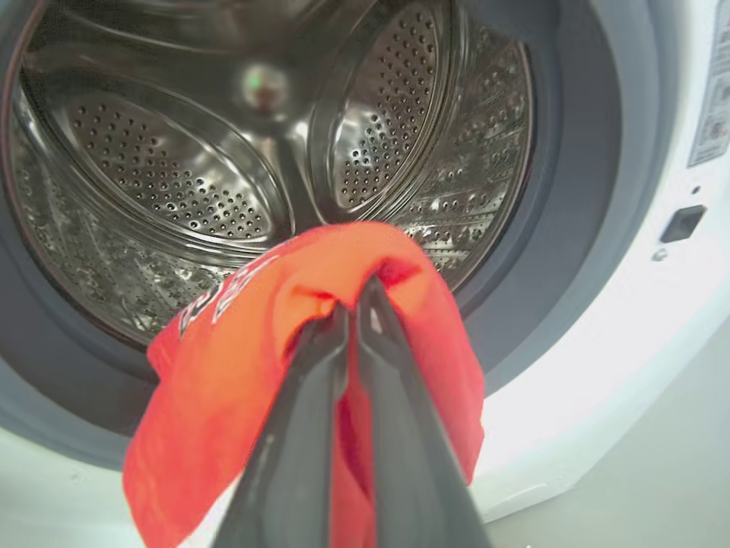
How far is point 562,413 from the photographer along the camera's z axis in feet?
1.088

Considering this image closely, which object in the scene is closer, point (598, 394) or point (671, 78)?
point (671, 78)

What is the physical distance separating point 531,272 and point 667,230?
0.318ft

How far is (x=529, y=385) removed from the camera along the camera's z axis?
11.39 inches

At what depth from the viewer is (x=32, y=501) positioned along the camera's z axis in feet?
0.713

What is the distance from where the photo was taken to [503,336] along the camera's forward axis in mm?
297

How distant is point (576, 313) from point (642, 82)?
5.72 inches

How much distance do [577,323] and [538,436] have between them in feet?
0.517

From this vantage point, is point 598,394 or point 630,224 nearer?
point 630,224

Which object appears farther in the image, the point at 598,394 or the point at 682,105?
the point at 598,394

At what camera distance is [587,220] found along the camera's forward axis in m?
0.238

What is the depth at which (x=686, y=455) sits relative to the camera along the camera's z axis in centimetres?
56.1

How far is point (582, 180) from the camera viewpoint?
23.2 centimetres

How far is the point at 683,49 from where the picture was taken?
0.457 feet

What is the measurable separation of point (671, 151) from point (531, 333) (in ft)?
0.484

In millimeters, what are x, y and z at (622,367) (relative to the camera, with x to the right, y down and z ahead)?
(205, 74, 300)

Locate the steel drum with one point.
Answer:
[180,175]

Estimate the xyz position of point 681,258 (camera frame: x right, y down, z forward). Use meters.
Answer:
(0.193, -0.009, 0.227)
